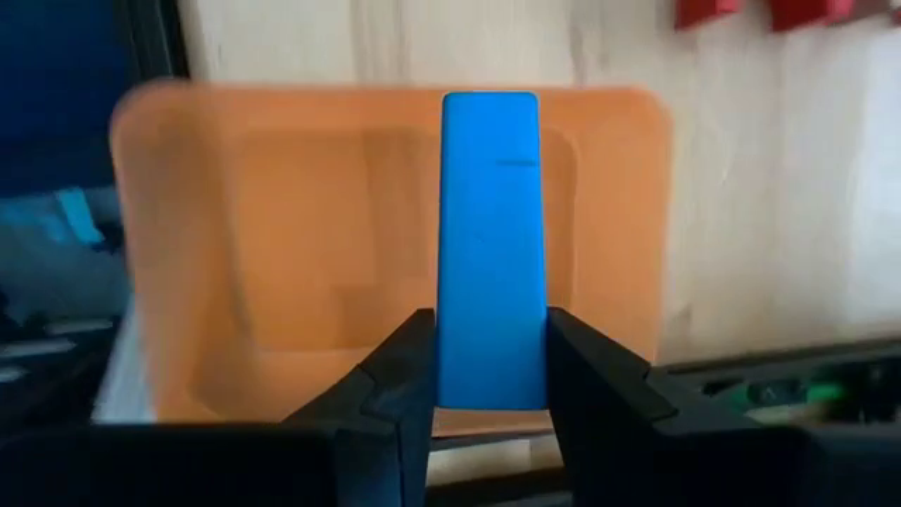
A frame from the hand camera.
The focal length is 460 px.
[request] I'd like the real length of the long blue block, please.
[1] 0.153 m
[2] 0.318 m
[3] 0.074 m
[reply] 3
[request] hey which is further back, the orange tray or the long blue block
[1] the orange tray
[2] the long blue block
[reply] 1
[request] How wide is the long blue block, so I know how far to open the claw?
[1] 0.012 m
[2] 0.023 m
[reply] 2
